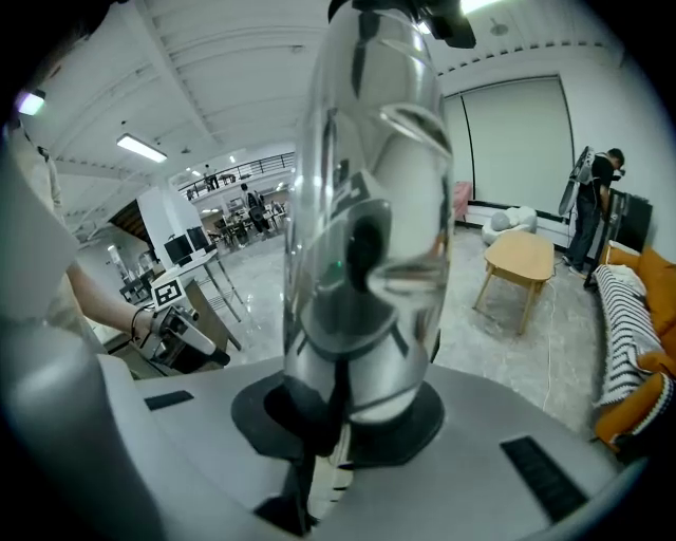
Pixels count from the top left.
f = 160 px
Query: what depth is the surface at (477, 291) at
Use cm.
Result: Approximately 119.0 cm.
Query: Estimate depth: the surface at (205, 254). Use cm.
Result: Approximately 133.5 cm.
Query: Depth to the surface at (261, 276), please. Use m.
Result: Approximately 2.596 m.
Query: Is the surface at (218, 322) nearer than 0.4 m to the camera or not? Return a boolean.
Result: False
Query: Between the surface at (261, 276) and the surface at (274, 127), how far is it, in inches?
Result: Approximately 130.0 in.
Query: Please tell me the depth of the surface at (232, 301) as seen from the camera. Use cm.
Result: Approximately 202.6 cm.
